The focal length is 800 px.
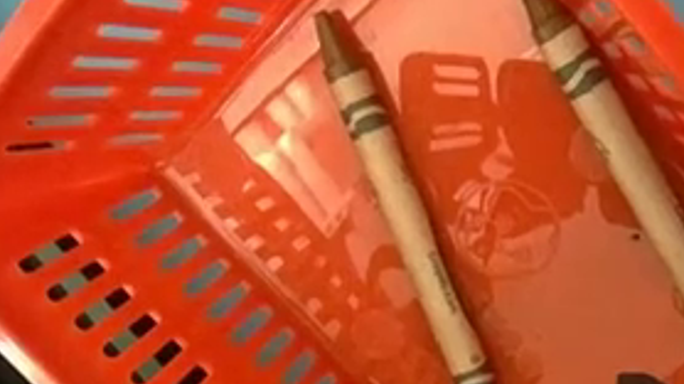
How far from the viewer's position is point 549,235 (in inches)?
6.32

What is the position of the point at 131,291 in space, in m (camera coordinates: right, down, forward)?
(-0.040, 0.020, 0.160)

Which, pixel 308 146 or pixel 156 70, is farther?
pixel 308 146

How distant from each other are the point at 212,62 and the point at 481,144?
0.055 metres

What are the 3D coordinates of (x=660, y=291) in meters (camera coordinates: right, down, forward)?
(0.066, 0.020, 0.156)

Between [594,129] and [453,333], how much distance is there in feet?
0.168

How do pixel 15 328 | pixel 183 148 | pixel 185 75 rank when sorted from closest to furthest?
pixel 15 328 → pixel 185 75 → pixel 183 148

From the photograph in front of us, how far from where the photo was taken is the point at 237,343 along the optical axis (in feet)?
0.559

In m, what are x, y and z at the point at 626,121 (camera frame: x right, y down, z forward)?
(0.053, -0.013, 0.145)

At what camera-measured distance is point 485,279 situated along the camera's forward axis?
16.7 cm

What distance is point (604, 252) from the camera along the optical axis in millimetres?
158

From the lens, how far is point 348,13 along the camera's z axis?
0.163 meters

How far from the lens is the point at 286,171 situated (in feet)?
0.579

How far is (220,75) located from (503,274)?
0.071 meters

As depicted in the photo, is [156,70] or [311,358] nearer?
[156,70]

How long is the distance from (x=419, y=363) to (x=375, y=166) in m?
0.048

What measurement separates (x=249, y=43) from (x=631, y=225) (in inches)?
3.31

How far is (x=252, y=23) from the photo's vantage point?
159 mm

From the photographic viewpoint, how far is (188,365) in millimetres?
158

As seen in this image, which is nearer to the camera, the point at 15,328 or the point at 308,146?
the point at 15,328

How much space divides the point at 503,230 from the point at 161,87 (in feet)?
0.237

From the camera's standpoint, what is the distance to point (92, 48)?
0.129 meters

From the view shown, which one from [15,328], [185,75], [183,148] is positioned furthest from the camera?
[183,148]
